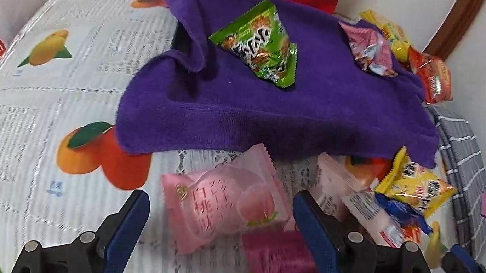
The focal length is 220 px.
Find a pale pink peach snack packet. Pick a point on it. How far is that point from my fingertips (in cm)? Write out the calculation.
Where the fingertips would meet: pixel (220, 192), depth ~ 13.1 cm
Pale pink peach snack packet: pixel (224, 204), depth ~ 12.8 cm
Ahead = object depth - fingertip depth = 12.8 - 13.1 = -0.3 cm
Right of the fingertips ~ 0.3 cm
Down from the fingertips ~ 0.7 cm
Straight-line distance = sqrt(ahead**2 + right**2 + down**2) = sqrt((-0.3)**2 + 0.3**2 + 0.7**2) = 0.8 cm
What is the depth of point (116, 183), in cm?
13.8
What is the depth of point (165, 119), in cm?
13.6
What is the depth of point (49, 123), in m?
0.15
